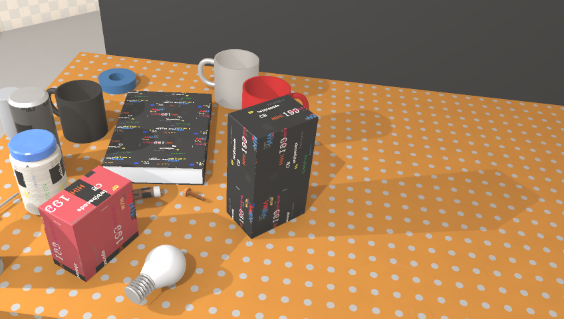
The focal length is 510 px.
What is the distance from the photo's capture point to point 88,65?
1.065 meters

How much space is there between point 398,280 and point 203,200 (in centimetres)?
30.1

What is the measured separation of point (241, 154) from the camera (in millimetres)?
653

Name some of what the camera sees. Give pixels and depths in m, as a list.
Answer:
- box (269, 163): 0.647 m
- mug (80, 114): 0.821 m
- bolt (189, 192): 0.766 m
- bulb (157, 272): 0.606 m

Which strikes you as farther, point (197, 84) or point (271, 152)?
point (197, 84)

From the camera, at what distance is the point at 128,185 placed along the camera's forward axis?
639mm

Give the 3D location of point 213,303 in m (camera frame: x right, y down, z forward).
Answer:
(-0.083, 0.176, 0.625)

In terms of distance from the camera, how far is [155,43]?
1.256 meters

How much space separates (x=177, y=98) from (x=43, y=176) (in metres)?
0.311

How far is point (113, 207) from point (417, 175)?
1.612 feet

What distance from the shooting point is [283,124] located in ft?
2.088

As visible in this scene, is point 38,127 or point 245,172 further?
point 38,127

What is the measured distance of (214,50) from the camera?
1.254m

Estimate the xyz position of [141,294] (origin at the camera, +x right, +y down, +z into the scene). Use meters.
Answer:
(-0.163, 0.156, 0.591)

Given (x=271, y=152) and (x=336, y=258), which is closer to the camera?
(x=271, y=152)

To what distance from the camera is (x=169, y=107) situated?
899mm

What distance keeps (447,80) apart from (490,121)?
261 millimetres

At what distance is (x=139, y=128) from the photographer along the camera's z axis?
844 mm
